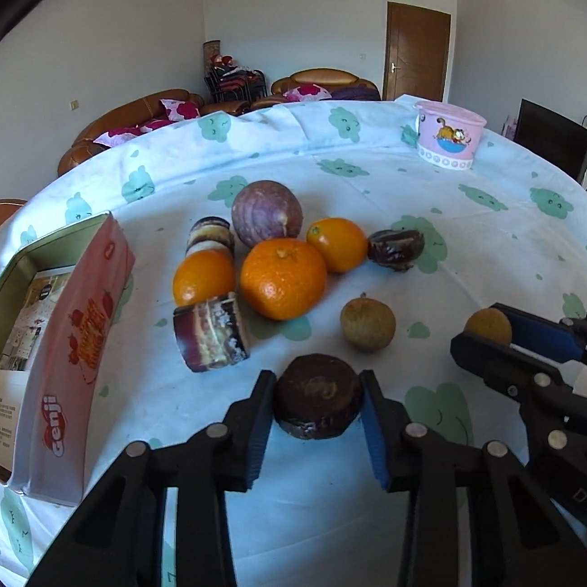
Moving from the tan longan to the purple round fruit near (266, 213), does the horizontal pixel coordinate increase?
(A) yes
(B) no
Answer: (B) no
Compared with the spot now at the image centre, does the dark wrinkled fruit near (395, 249) slip out of the picture later or earlier when the camera turns left?
(A) later
(B) earlier
Answer: (B) earlier
Sweeping a ruler's edge bottom-to-top across the picture, which object does it meet first, the dark wrinkled fruit near (395, 249) or the dark brown round fruit near (317, 393)?
(A) the dark wrinkled fruit
(B) the dark brown round fruit
Answer: (B) the dark brown round fruit
Assuming grippers parked at each side edge of the image and the closer one picks things up, will the right gripper pick up the dark wrinkled fruit near (395, 249)?
(A) no
(B) yes
Answer: (B) yes
If I put my fingers on the left side of the purple round fruit near (266, 213), from the camera's view, are they between the purple round fruit near (266, 213) and the tan longan?
(A) no
(B) yes
Answer: (A) no
